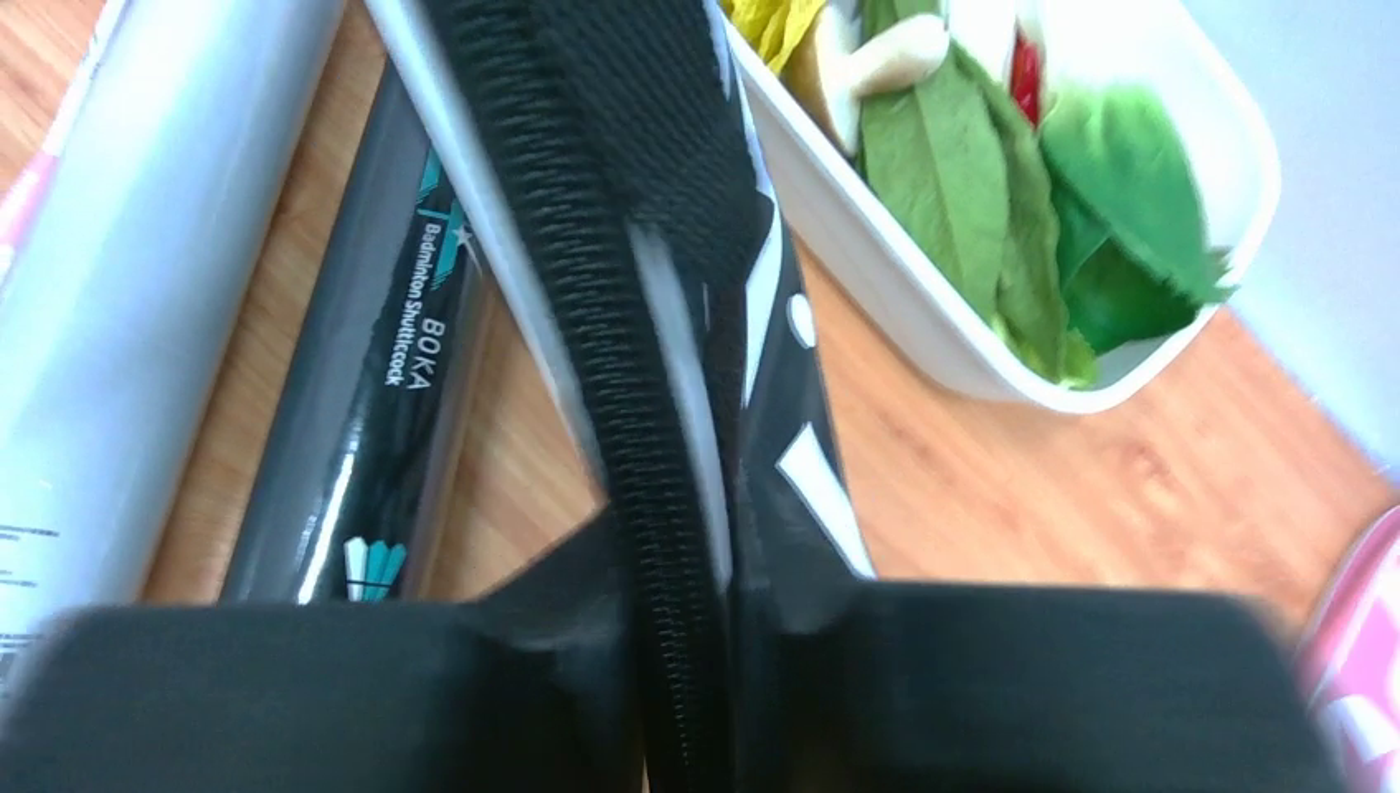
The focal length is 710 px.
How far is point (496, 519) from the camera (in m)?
0.31
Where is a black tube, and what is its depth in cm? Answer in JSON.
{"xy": [347, 503], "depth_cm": 23.3}
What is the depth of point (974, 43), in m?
0.41
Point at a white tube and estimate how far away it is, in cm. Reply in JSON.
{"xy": [137, 255], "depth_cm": 23.8}
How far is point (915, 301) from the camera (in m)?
0.33
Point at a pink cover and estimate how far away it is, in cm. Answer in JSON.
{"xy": [1349, 651], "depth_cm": 42.6}
